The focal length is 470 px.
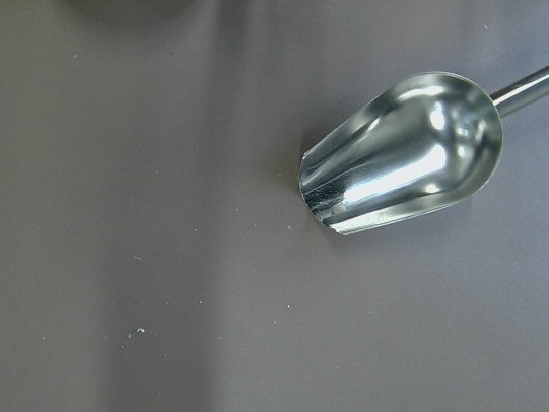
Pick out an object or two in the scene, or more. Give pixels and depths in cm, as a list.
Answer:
- scoop (401, 153): 35.5 cm

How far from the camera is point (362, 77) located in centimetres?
38.1

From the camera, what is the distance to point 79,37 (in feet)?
1.235

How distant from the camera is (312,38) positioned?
14.99 inches

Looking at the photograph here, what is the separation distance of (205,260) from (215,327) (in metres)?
0.054

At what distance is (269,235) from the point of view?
14.79 inches

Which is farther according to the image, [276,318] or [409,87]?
[276,318]

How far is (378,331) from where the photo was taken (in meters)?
0.376

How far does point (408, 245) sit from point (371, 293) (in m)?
0.048

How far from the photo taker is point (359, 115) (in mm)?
352

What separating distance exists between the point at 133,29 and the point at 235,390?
0.990 feet

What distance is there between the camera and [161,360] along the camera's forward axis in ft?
1.218

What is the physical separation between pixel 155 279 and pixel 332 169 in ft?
0.540

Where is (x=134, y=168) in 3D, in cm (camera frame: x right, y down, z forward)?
(-11.3, -3.0, 37.5)

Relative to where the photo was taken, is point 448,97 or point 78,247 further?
point 78,247

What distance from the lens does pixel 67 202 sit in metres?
0.373

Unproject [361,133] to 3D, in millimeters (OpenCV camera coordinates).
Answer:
(65, -54, 354)
